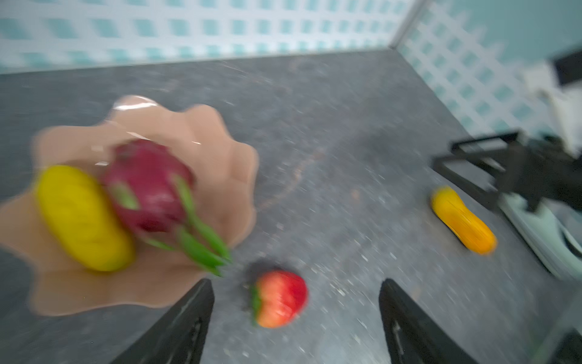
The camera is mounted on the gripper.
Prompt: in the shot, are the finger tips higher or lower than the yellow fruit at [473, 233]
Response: The finger tips are lower in the shot.

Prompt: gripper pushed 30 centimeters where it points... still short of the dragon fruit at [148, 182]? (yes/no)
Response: No.

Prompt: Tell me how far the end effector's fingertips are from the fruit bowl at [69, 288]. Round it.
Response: That's about 23 centimeters.

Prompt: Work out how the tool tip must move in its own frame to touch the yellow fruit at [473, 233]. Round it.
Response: It's 32 centimeters right, 16 centimeters down and 21 centimeters forward in the gripper's frame.

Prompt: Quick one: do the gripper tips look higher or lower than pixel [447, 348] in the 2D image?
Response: In the 2D image, the gripper tips appear higher than pixel [447, 348].

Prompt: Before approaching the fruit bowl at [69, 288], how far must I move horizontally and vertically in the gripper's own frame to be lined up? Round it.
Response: In the gripper's own frame, pointing the fingers straight at the fruit bowl at [69, 288] calls for a shift of 21 centimeters left and 8 centimeters down.

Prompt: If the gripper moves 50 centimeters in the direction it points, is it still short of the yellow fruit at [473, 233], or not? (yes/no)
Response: No.

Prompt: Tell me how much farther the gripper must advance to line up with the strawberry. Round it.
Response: Around 9 centimeters forward.

